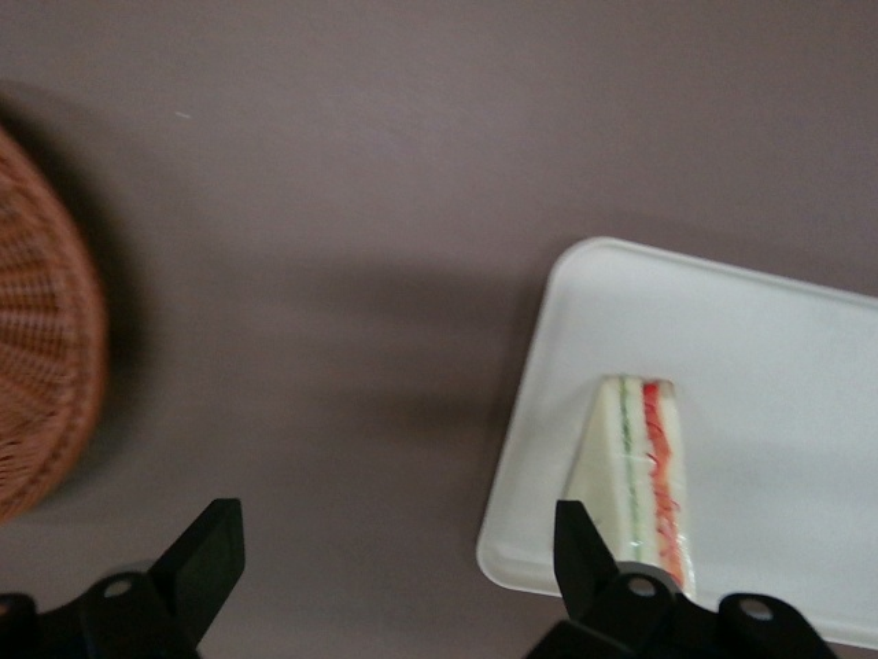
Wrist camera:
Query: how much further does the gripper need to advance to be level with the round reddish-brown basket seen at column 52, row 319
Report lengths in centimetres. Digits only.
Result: 17.9
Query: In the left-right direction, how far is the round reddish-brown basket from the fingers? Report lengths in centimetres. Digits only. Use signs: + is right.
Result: -23.2
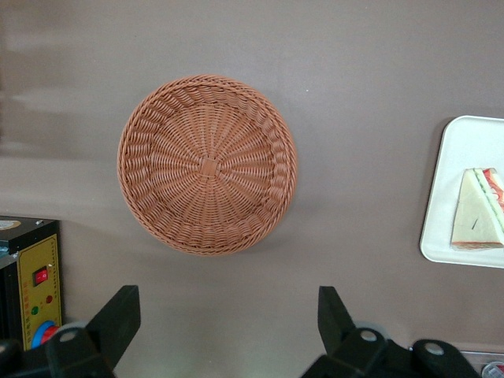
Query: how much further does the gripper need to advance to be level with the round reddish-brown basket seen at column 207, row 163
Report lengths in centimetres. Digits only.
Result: 38.4
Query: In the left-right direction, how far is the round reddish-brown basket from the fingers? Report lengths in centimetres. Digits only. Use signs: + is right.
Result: -6.7
